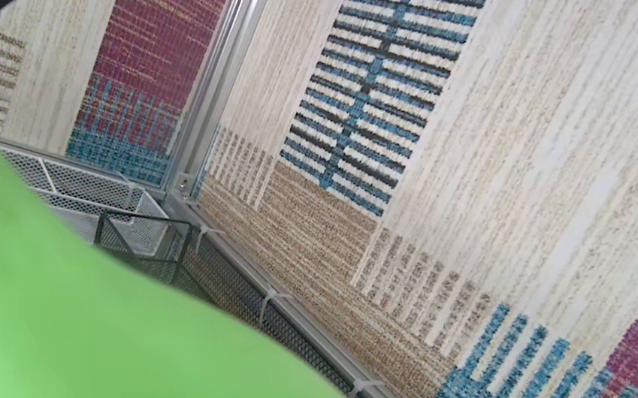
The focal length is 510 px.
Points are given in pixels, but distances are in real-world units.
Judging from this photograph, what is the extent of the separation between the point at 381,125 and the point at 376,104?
2.3cm

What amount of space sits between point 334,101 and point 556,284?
270 millimetres

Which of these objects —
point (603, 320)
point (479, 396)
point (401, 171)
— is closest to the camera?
point (603, 320)

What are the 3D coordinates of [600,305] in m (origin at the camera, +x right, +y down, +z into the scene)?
(0.183, 0.069, 0.369)

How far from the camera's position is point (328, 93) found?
55.9 centimetres

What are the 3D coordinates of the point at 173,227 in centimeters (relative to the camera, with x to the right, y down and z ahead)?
(-18.1, 3.3, 60.6)

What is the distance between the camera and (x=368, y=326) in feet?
1.572

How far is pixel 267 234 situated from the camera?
0.583 metres

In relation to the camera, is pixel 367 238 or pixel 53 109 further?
pixel 53 109

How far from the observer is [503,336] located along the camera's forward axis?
0.405m

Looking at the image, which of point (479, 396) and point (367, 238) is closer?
point (479, 396)

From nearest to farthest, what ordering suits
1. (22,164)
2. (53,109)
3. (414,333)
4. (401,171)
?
1. (414,333)
2. (401,171)
3. (22,164)
4. (53,109)

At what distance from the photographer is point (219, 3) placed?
0.654m

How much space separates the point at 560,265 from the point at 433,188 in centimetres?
11.5

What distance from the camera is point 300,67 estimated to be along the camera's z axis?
1.956 ft

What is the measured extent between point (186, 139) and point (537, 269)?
17.95 inches

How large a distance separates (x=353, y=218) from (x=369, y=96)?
112 mm

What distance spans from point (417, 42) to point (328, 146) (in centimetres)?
12.1

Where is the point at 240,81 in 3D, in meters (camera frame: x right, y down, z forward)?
(-0.104, -0.139, 0.663)

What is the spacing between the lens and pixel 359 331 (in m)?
0.484

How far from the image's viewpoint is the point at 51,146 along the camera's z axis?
0.569 metres

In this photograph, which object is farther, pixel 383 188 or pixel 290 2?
pixel 290 2

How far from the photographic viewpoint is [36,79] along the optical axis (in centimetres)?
53.3
